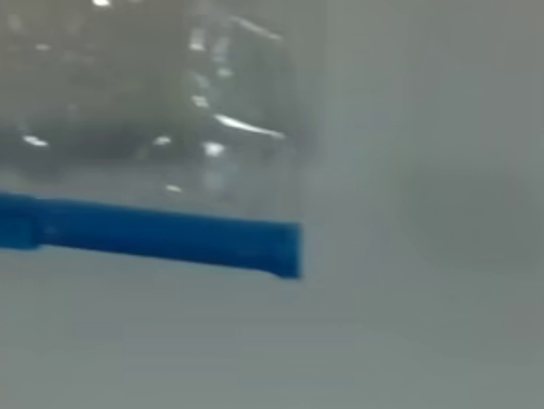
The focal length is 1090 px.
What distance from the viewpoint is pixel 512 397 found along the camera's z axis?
0.665ft

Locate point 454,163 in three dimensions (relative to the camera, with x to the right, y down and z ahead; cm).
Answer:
(3.4, -0.7, 20.4)

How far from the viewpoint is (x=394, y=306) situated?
8.16 inches

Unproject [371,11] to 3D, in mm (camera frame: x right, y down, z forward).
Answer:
(18, -36, 207)

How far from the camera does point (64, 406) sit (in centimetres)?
22.4

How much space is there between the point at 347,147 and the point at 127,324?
58 mm

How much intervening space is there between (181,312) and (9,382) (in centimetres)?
4.2

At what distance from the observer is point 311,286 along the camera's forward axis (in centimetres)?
21.1

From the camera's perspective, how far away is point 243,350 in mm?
215

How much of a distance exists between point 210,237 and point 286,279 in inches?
0.67

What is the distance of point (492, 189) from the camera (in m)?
0.203

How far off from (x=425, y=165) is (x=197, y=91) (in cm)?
4.7

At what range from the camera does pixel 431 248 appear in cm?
20.5

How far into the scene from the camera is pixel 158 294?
0.219 m

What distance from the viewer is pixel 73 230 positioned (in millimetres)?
220

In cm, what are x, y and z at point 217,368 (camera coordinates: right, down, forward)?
(-1.1, 3.3, 21.6)

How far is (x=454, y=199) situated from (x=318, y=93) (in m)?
0.033

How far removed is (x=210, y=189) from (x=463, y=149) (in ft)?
0.162
